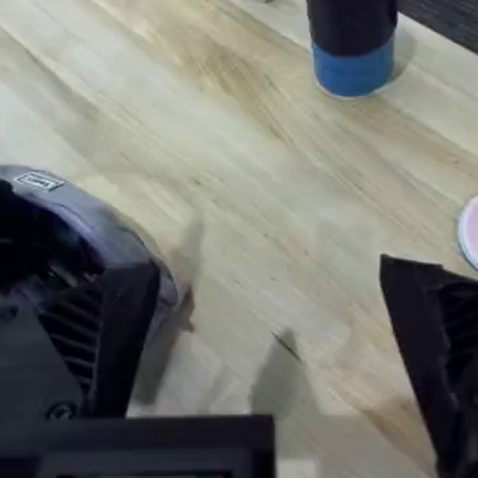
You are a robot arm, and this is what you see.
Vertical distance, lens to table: 399 mm
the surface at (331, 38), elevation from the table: 76 mm
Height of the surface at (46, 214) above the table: 94 mm
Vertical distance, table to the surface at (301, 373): 0 mm
